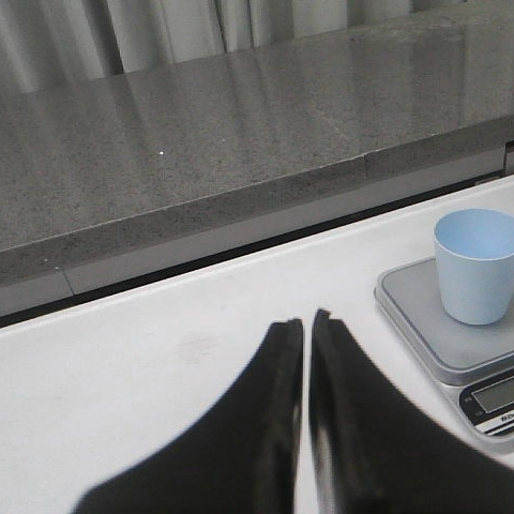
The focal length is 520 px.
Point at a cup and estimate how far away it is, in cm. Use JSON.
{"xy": [480, 243], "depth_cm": 47.5}
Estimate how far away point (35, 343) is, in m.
0.569
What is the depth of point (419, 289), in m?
0.516
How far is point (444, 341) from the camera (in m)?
0.457
